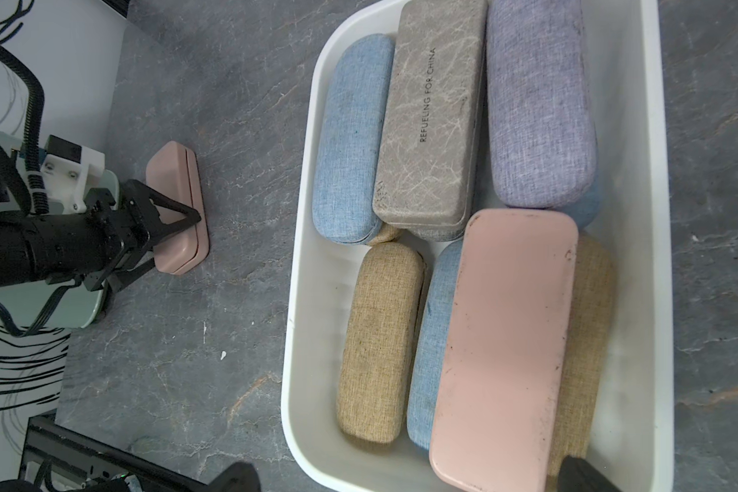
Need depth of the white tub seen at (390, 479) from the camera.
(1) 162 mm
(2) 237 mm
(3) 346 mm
(2) 237 mm
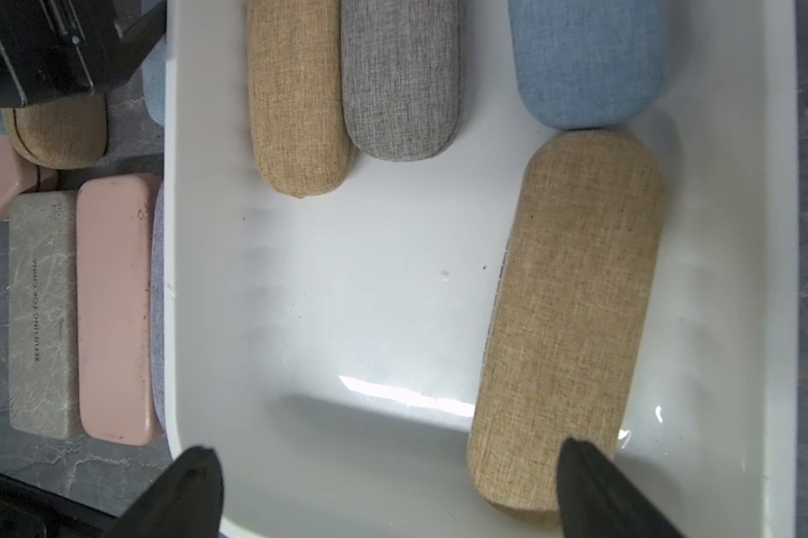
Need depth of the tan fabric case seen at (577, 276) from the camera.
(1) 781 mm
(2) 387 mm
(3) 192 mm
(3) 192 mm
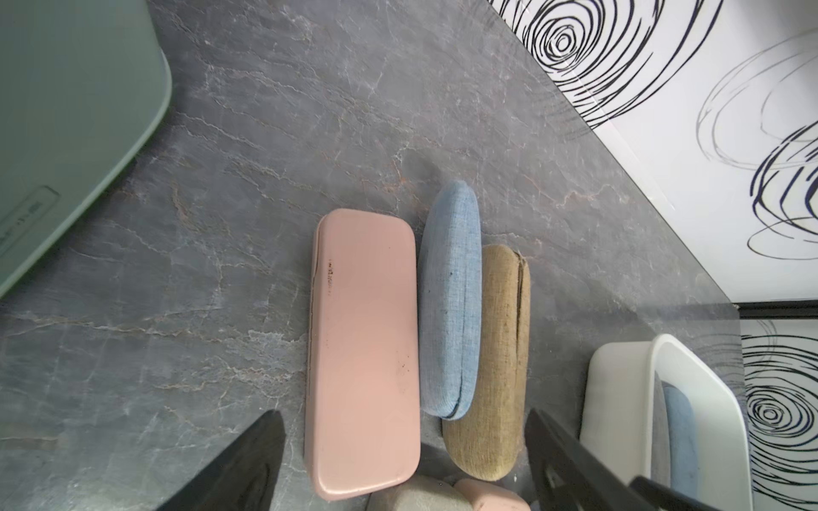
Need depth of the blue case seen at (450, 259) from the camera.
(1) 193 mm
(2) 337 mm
(1) 193 mm
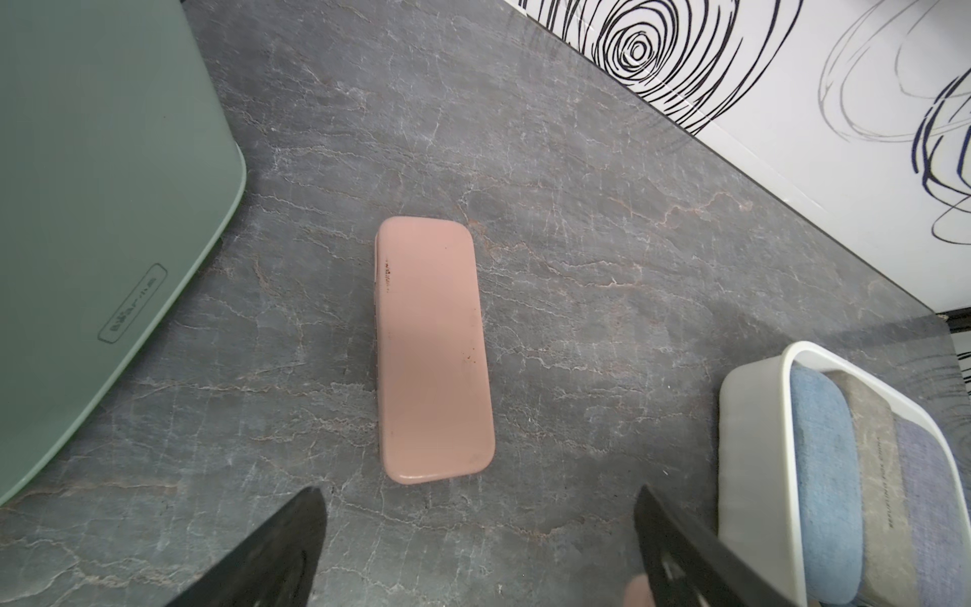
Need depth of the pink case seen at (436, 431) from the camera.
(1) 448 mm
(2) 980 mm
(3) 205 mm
(3) 205 mm
